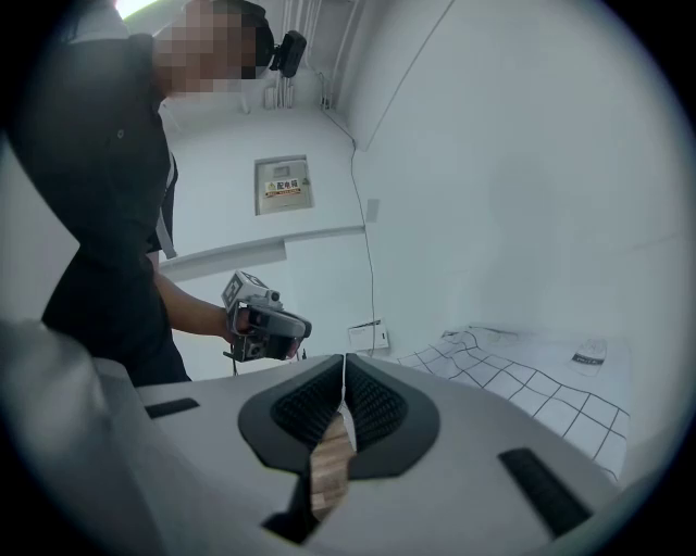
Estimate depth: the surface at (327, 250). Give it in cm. 127.5 cm
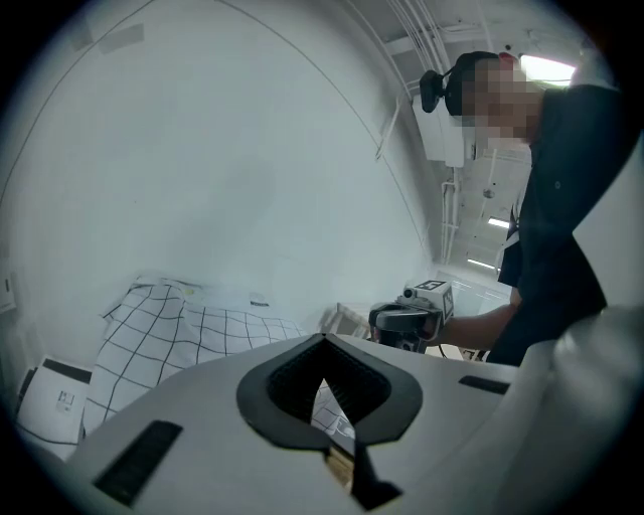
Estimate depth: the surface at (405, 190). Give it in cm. 173.6 cm
